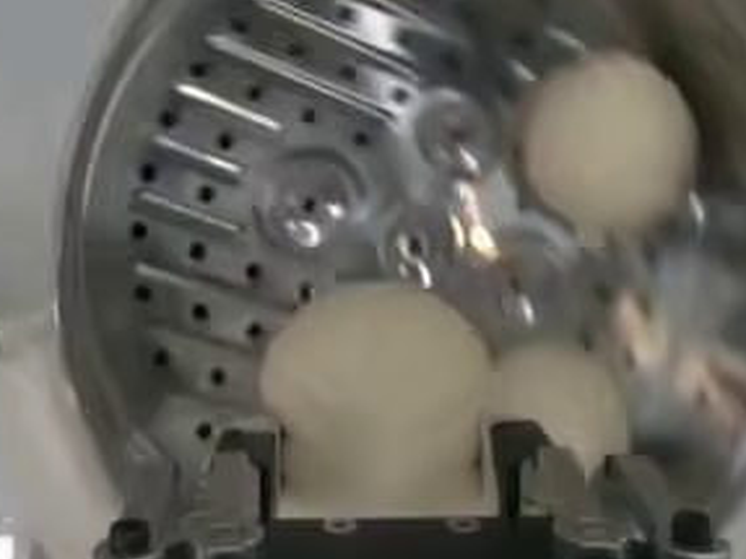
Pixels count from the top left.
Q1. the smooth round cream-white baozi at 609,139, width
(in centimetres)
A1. 7.2 centimetres, roughly.

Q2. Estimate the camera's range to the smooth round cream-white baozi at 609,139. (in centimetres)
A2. The camera is 35.4 centimetres from the smooth round cream-white baozi at 609,139.

